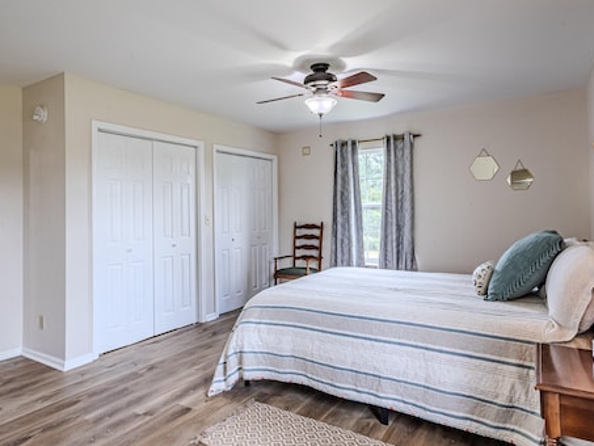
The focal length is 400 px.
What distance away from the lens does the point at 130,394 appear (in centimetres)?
274

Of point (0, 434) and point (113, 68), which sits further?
point (113, 68)

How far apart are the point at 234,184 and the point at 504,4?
11.2 ft

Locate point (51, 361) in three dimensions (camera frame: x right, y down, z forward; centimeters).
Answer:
(-201, 113, 324)

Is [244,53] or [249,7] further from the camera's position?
[244,53]

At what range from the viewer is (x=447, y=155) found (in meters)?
4.49

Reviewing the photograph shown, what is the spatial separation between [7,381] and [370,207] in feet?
13.0

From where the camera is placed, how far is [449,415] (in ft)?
7.01

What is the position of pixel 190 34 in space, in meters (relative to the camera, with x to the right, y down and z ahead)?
(-0.67, -1.19, 2.47)

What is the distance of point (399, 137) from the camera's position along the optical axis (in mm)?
4677

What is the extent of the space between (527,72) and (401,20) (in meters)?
1.61

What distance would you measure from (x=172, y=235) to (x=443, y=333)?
2.92m

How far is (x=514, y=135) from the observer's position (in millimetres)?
4147

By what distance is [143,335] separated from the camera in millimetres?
3863

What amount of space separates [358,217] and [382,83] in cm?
187

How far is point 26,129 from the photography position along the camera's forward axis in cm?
341

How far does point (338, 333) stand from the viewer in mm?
2487

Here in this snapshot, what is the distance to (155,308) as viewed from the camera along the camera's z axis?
398 cm

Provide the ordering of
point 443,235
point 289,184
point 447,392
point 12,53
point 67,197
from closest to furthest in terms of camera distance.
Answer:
point 447,392 < point 12,53 < point 67,197 < point 443,235 < point 289,184

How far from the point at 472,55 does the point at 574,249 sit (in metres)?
1.58

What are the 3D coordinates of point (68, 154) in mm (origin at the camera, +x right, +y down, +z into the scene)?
(-1842, -556, 3145)

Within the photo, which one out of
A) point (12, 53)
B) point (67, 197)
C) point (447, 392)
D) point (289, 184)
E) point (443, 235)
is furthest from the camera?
point (289, 184)

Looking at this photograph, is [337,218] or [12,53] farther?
[337,218]
